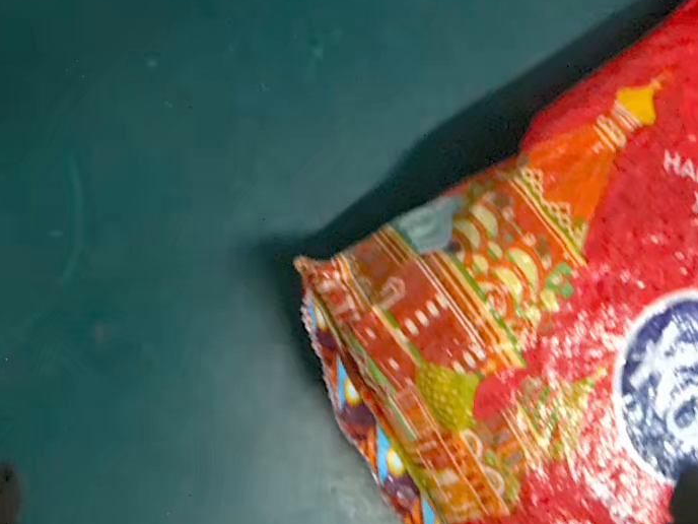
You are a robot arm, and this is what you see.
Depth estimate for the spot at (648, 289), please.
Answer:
9.4 in
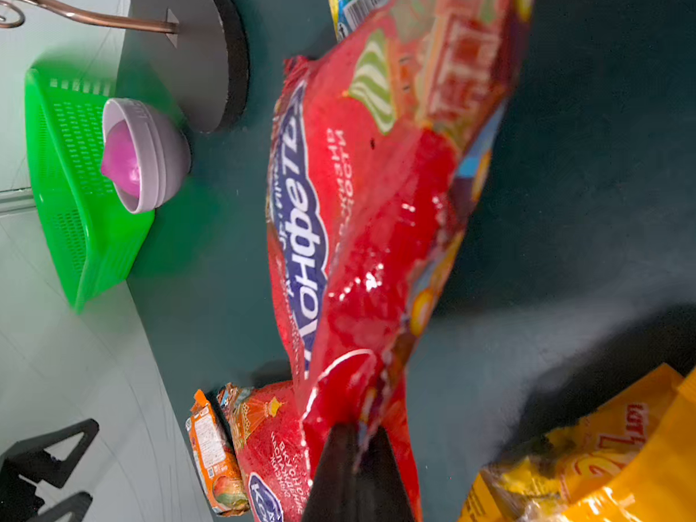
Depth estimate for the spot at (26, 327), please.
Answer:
27.9 in
